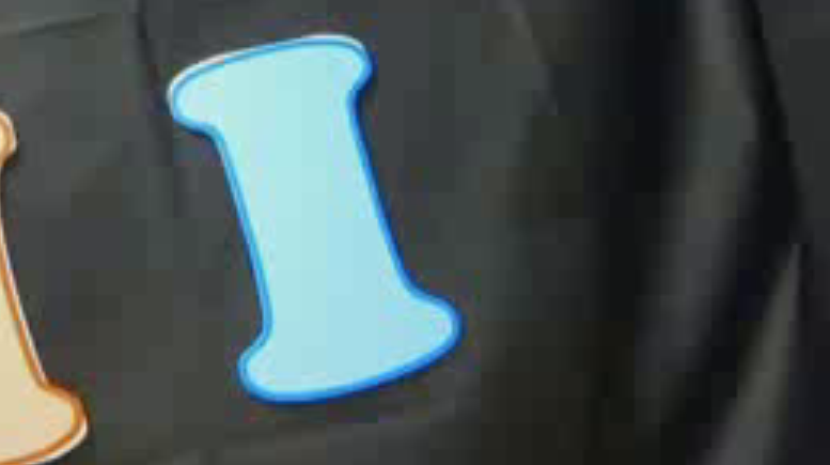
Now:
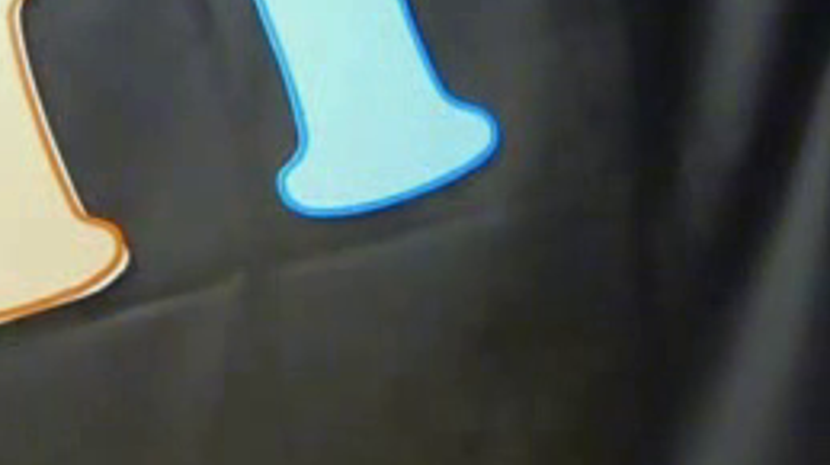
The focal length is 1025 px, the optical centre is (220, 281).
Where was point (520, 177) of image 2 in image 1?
[477, 371]
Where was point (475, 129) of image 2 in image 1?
[436, 323]
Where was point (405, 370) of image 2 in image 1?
out of view
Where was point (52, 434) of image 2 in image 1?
out of view
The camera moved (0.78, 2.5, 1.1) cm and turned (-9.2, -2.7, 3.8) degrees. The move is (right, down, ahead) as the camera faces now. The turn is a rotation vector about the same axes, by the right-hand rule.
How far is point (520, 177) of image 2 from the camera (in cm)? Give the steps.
Same point in image 1: (477, 371)
Lens distortion: too large to triangulate
Estimated depth ≈ 72.1 cm
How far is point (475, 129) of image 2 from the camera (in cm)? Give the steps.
Same point in image 1: (436, 323)
Lens distortion: too large to triangulate
Estimated depth ≈ 72.1 cm
